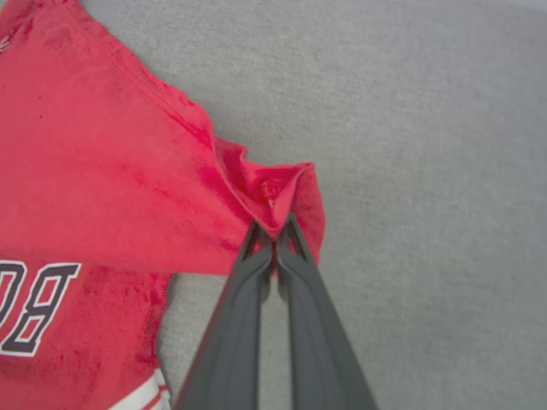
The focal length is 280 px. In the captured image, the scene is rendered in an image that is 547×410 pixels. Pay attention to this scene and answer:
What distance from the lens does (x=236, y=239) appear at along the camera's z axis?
0.560 ft

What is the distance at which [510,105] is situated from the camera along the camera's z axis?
21.4 cm

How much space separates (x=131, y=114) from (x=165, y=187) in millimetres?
61

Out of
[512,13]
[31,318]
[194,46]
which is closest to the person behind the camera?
[31,318]

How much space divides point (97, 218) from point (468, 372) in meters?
0.260

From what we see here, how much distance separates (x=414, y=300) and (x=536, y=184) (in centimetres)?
12.9

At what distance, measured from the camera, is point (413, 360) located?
0.580 ft

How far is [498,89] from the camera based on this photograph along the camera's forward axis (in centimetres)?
21.6

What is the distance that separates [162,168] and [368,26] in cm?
20.0

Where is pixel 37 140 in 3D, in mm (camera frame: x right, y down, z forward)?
(-169, -46, 191)

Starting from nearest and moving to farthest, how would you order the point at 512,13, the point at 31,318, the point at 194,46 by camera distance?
the point at 31,318
the point at 194,46
the point at 512,13

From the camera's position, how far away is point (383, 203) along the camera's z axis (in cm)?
19.2

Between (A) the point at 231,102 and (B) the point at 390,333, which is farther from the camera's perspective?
(A) the point at 231,102

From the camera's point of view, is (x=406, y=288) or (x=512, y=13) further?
(x=512, y=13)

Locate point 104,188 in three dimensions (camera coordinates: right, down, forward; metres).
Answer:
(-0.113, -0.011, 0.183)

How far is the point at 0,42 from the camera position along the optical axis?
0.210 meters

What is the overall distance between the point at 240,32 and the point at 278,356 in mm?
241

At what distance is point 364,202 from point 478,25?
0.196 metres

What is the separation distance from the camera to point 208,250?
0.571 ft

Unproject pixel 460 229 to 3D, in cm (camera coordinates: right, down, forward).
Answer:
(12.9, 1.7, 19.2)

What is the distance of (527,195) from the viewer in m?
0.199

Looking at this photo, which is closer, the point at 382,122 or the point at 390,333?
the point at 390,333

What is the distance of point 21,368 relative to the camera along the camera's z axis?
0.538 feet
